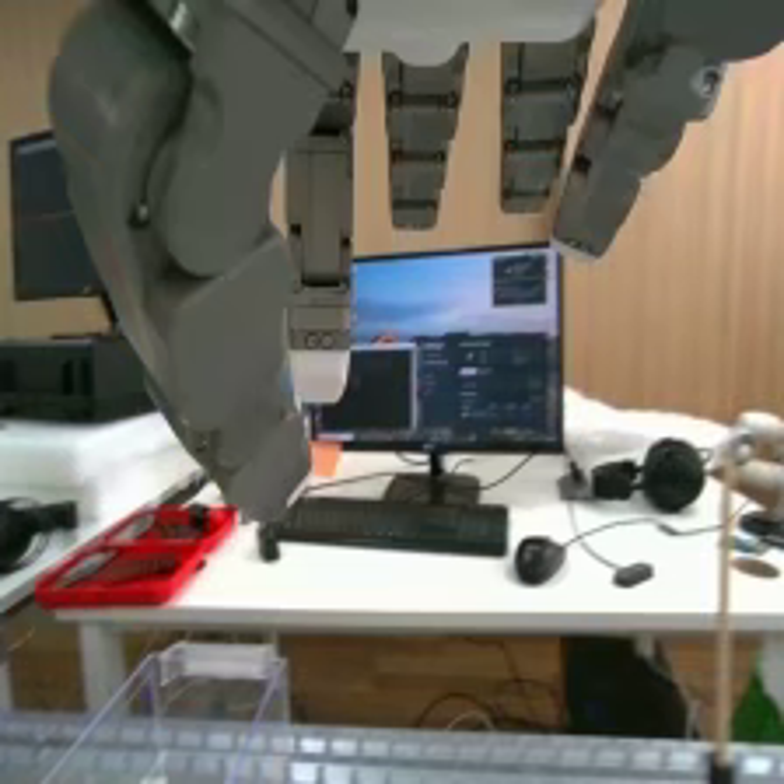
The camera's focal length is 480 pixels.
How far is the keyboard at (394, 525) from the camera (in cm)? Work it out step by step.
Real size ≈ 40.6 cm
Endpoints: (285, 521), (505, 531)
Size in pixels = sqrt((505 - 285)^2 + (531 - 521)^2) = 220 px
Depth = focal length * real size / size in pixels = 480 * 40.6 / 220 = 88.6 cm
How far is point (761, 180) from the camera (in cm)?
227.8
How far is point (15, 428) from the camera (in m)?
1.06
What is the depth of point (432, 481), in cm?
107.9
